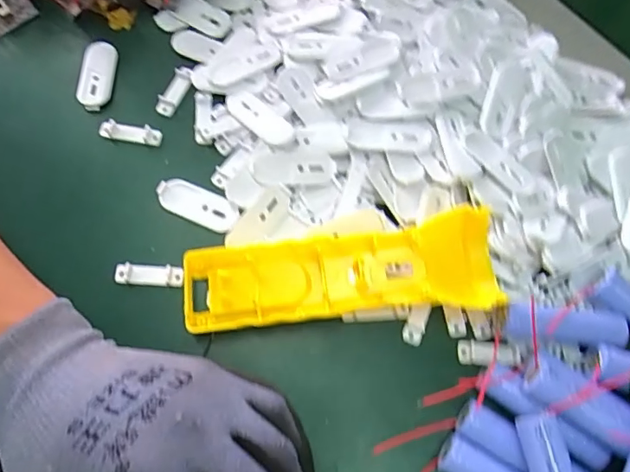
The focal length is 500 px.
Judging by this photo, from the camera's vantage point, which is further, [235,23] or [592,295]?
[235,23]

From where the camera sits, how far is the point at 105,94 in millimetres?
315

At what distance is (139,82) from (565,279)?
28.0 centimetres

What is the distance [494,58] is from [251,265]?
185 millimetres

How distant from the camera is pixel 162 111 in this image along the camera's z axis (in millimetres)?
313

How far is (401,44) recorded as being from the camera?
30.7 cm

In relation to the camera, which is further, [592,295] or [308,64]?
[308,64]

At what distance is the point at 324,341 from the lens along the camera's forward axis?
10.69 inches

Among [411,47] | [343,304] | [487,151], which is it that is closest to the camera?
[343,304]

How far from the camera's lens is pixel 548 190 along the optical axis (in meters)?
0.278

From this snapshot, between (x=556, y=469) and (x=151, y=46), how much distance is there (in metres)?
0.332

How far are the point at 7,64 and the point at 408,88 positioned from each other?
0.261 meters

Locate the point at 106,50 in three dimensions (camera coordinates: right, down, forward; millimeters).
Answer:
(-136, -121, 324)

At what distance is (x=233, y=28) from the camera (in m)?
0.331

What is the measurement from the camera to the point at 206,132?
0.300 m

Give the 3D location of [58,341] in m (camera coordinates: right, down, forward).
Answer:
(-0.115, 0.047, 0.223)

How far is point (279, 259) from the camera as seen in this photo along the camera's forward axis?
264 millimetres

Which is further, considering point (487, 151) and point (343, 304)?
point (487, 151)

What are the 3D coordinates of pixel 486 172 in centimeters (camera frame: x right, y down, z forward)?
(9.5, -3.5, 27.6)

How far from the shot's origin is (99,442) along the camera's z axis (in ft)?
0.594

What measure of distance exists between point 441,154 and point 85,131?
218 millimetres

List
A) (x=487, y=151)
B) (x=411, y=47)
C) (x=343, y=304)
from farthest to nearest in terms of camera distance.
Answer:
(x=411, y=47) > (x=487, y=151) > (x=343, y=304)

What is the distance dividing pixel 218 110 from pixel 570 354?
0.799 feet
